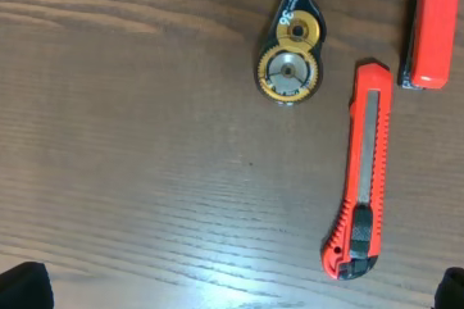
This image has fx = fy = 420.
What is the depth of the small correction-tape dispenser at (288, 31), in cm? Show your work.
Physical size ≈ 3.7 cm
Edge pixels: (270, 25), (321, 42)
Size in pixels = sqrt((321 - 270)^2 + (42 - 25)^2) = 54 px
Depth = focal length * physical size / size in pixels = 420 * 3.7 / 54 = 28.8 cm
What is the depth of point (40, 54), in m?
0.310
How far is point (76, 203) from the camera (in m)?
0.309
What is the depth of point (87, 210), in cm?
30.8
